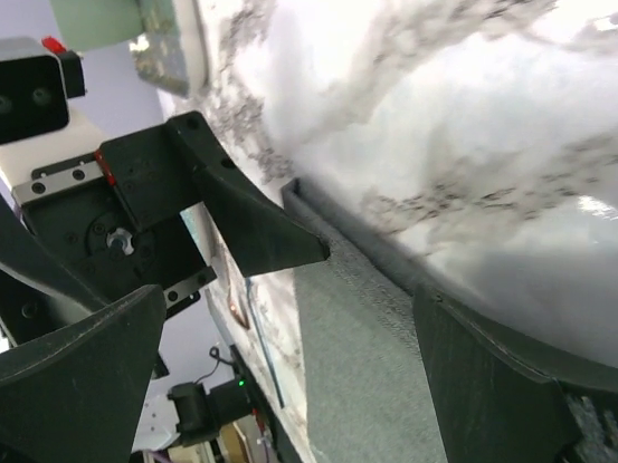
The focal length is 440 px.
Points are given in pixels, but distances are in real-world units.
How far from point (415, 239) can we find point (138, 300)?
104 millimetres

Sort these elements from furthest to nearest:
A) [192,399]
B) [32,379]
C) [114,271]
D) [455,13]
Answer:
[192,399] → [114,271] → [455,13] → [32,379]

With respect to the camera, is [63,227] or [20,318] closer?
[20,318]

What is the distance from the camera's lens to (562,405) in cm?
6.3

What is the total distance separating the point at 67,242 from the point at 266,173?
14.3cm

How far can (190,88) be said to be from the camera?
1.271 feet

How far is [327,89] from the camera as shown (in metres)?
0.20

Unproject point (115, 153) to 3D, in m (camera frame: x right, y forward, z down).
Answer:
(-0.103, 0.232, -0.042)

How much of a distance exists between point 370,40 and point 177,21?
25.7cm

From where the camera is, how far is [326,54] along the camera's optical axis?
0.636ft

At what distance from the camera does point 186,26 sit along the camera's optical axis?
36.2 centimetres

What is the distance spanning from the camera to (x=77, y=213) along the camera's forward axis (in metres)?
0.23

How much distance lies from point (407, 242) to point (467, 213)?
0.04m

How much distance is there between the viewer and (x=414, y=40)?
141 millimetres

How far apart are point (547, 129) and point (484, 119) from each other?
0.79 inches

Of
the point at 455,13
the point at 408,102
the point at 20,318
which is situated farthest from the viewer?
the point at 20,318

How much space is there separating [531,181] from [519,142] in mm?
11

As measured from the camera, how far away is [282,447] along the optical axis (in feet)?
2.00

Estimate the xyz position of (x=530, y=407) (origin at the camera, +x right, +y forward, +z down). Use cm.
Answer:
(3.7, 7.3, 2.9)

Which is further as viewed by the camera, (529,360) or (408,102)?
(408,102)

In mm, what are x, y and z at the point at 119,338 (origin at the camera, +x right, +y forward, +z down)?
(-49, 112, 28)

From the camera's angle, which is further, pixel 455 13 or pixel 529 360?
pixel 455 13

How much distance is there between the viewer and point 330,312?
25.9cm
